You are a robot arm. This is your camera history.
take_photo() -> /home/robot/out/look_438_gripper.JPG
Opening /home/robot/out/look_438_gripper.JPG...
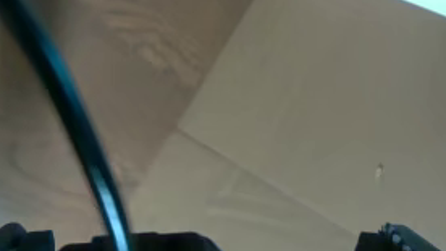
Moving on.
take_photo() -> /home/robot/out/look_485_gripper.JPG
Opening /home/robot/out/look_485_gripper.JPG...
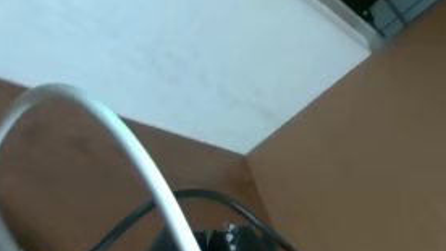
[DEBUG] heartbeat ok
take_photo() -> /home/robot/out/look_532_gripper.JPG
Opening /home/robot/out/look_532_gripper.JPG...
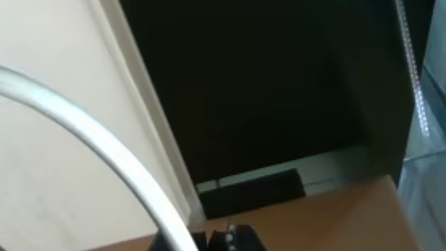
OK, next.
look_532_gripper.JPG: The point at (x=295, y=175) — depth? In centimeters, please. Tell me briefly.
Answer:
112.6 cm, roughly.
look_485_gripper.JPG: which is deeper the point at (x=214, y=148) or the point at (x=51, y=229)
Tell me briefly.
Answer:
That's the point at (x=214, y=148).
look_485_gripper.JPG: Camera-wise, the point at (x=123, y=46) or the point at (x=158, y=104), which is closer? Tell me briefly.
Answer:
The point at (x=123, y=46), I think.
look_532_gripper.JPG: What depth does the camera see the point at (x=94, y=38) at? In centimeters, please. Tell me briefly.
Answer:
It's roughly 64.4 cm from the lens.
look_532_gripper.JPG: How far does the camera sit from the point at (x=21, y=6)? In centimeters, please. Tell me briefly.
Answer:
Depth: 58.3 cm.
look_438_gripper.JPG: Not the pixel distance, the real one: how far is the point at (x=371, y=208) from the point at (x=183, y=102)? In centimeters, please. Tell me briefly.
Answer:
Roughly 37.9 cm in a straight line.
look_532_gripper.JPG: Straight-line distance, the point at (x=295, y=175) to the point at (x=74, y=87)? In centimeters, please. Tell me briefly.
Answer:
I get 56.6 cm.
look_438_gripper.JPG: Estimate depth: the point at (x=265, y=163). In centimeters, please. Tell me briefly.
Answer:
It's roughly 95.3 cm from the lens.
